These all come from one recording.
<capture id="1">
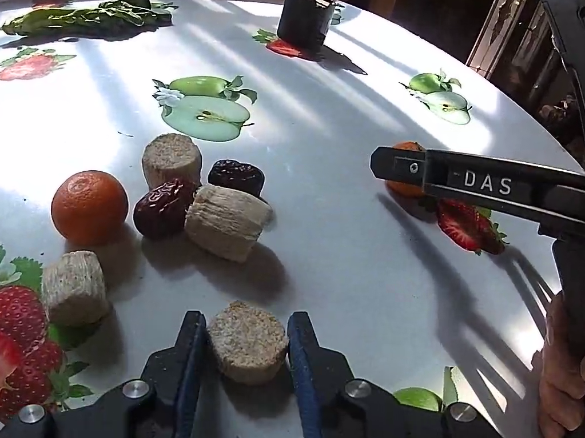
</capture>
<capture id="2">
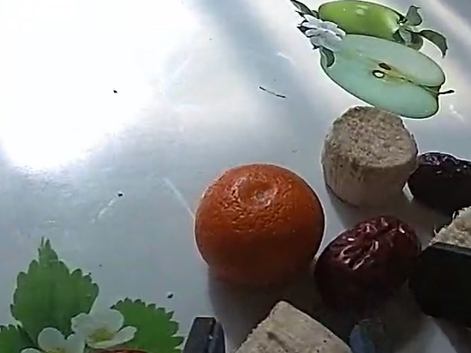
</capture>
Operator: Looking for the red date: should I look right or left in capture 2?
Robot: right
